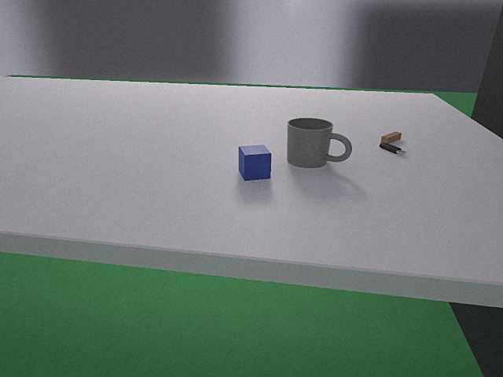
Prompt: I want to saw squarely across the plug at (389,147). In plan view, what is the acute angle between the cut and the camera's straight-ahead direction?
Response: about 62°

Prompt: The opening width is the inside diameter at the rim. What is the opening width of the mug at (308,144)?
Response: about 0.07m

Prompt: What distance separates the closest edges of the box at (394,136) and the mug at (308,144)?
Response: about 0.15m

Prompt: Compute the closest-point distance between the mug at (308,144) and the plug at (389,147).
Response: about 0.12m

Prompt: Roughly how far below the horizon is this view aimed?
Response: about 26°

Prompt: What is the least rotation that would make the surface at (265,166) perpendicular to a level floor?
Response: about 0°

